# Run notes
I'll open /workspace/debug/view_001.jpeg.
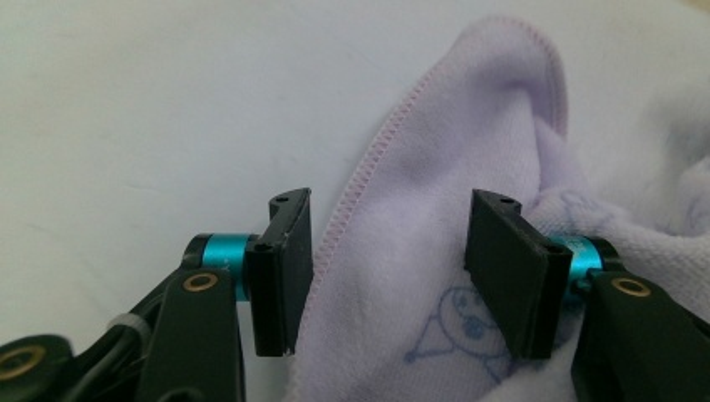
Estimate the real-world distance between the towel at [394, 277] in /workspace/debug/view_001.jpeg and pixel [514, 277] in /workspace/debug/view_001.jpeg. Around 2.8cm.
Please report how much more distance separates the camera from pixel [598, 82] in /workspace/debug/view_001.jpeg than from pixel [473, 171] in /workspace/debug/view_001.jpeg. It's 4.8cm farther away.
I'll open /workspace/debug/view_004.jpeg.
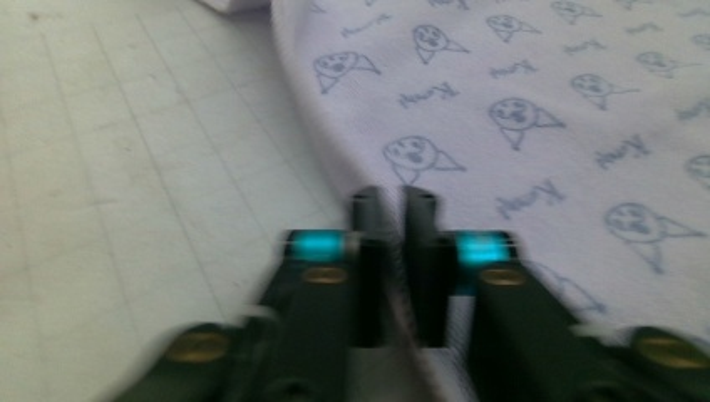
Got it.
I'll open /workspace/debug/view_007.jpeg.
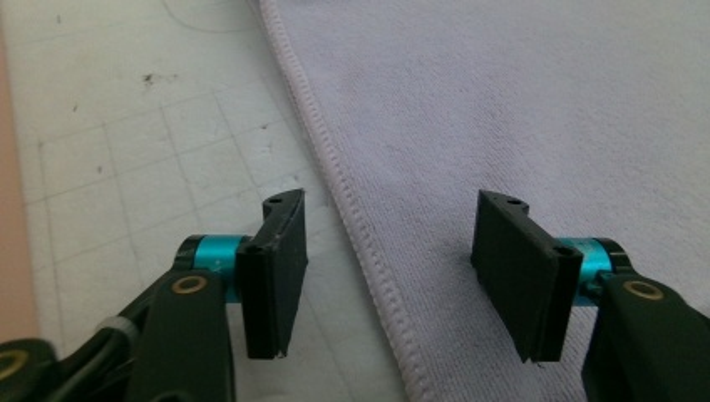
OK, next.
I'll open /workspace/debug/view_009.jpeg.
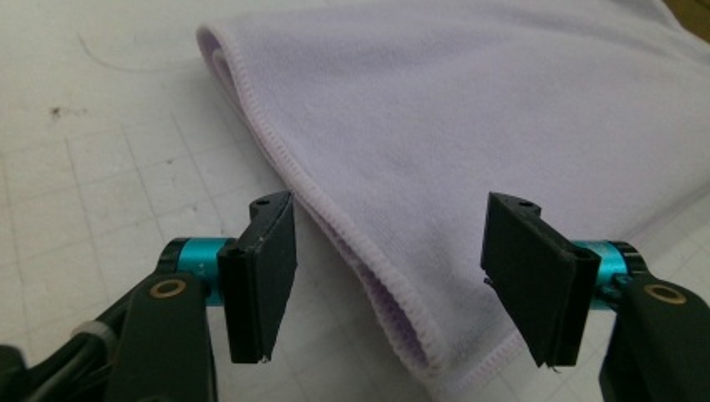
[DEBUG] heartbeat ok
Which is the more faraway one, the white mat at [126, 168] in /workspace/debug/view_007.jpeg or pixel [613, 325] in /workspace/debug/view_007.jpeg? The white mat at [126, 168] in /workspace/debug/view_007.jpeg is further.
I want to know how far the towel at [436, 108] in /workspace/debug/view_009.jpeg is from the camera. 17.7cm, roughly.
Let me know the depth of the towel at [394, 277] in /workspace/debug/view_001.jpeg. 9.2cm from the camera.
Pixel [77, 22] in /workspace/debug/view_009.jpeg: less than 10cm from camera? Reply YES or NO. NO
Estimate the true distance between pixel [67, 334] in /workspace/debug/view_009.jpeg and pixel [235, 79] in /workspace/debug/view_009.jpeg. approx 10.1cm
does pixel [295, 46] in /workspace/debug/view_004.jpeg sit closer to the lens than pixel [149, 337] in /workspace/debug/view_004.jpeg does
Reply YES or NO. NO
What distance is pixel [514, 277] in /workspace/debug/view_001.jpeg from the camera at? About 7.7cm from the camera.
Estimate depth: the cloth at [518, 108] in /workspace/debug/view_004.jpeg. 14.9cm.
